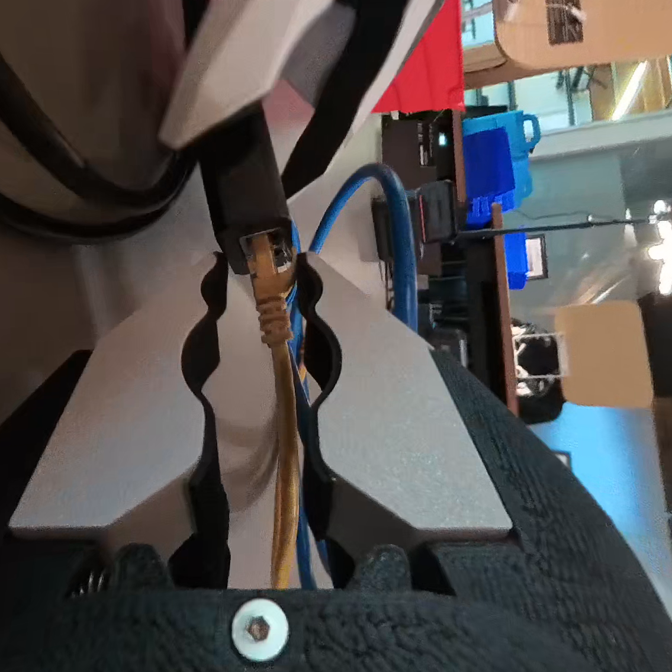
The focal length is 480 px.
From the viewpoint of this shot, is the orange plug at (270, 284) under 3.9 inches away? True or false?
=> false
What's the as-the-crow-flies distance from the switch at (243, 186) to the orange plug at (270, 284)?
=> Somewhere around 1.1 inches.
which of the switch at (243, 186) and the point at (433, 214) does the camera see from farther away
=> That's the point at (433, 214).
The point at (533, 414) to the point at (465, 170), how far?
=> I'd say 46.0 inches.
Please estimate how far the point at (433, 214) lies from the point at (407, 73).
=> About 9.7 inches apart.
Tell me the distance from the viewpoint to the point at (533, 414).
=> I'd estimate 94.8 inches.
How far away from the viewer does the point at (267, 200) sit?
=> Depth: 4.9 inches.
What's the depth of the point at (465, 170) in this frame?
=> Somewhere near 78.6 inches.
